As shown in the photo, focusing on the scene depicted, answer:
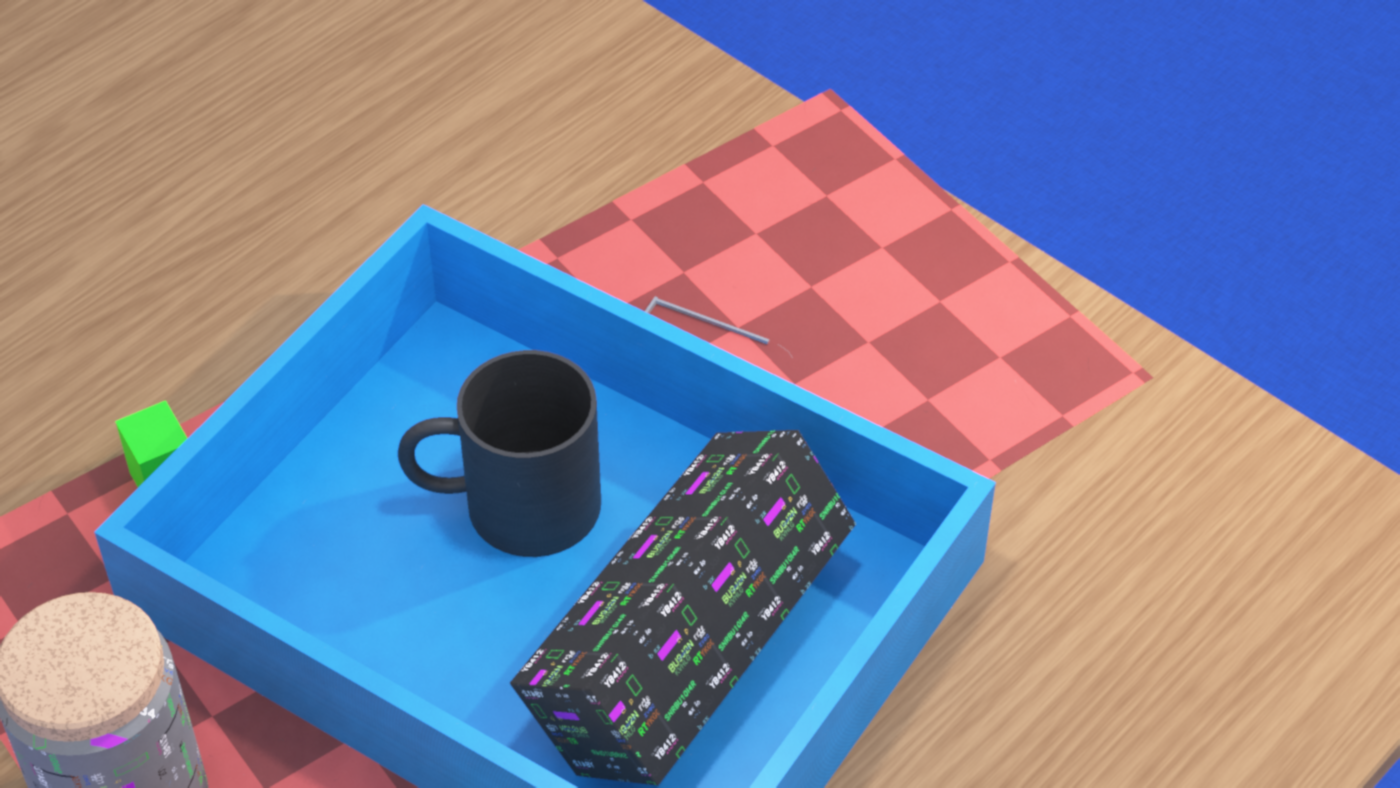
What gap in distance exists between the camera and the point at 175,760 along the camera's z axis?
1.26 meters

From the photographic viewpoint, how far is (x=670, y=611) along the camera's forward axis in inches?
51.46

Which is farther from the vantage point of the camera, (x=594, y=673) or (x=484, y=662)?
(x=484, y=662)

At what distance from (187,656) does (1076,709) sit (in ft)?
1.64

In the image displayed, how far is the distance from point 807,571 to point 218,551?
1.136 feet

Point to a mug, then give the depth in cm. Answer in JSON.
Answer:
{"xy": [521, 420], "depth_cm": 146.2}

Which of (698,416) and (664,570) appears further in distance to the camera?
(698,416)

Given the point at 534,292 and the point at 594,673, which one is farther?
the point at 534,292

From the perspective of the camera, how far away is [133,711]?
1.21m

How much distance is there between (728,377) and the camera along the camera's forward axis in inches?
56.80

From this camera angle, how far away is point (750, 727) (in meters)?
1.36

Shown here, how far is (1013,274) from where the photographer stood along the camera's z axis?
1588mm

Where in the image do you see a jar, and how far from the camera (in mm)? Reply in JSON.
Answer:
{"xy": [95, 699], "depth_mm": 1208}

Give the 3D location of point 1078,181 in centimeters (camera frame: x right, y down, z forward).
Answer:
(43.6, -24.5, 285.0)

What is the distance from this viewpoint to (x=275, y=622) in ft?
4.34

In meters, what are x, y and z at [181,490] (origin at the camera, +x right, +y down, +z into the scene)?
(-0.293, 0.055, 1.400)

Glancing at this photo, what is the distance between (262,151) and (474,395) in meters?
0.34

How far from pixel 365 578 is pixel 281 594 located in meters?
0.05

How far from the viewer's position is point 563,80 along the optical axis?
5.594 ft
